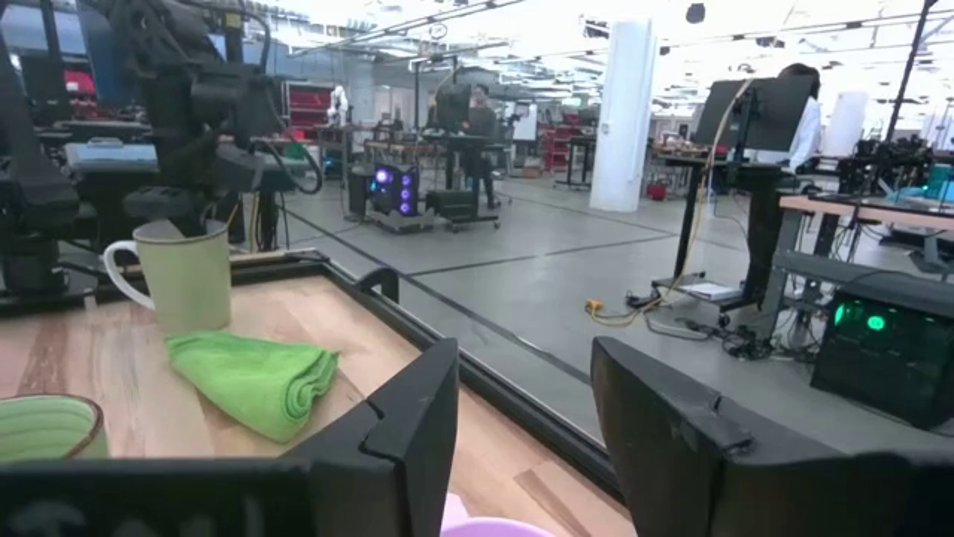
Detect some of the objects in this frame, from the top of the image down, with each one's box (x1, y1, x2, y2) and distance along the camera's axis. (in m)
white column: [590, 18, 659, 212]; 5.270 m
white column: [346, 61, 377, 124]; 5.273 m
black monitor: [695, 76, 814, 152]; 2.682 m
black monitor: [435, 84, 471, 133]; 4.722 m
black computer tower: [370, 164, 419, 216]; 4.509 m
light green mug: [103, 221, 231, 336]; 0.512 m
green cloth: [167, 331, 338, 443]; 0.400 m
green bowl: [0, 395, 109, 464]; 0.246 m

